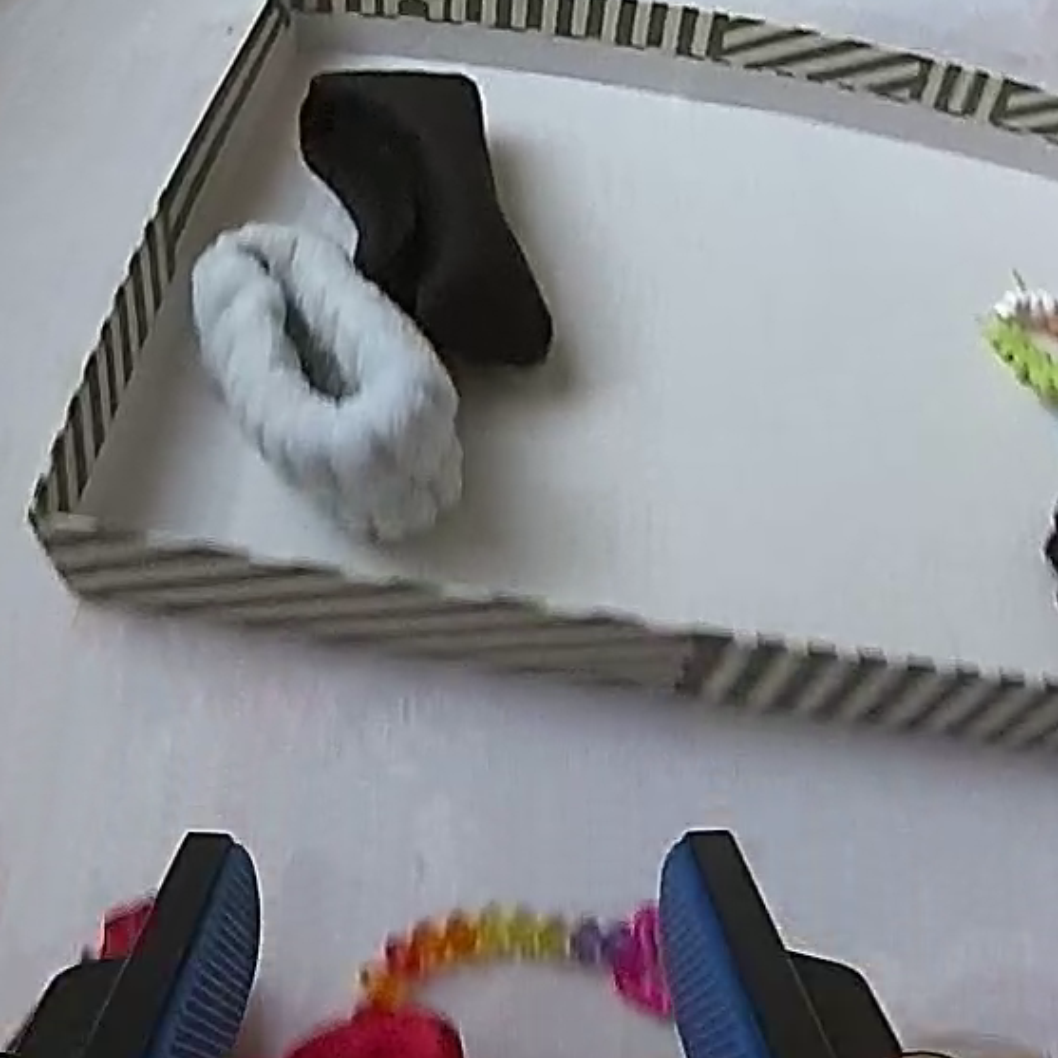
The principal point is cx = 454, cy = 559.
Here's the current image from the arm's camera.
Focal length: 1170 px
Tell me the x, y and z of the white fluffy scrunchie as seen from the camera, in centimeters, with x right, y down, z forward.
[-1.9, -2.5, 24.3]
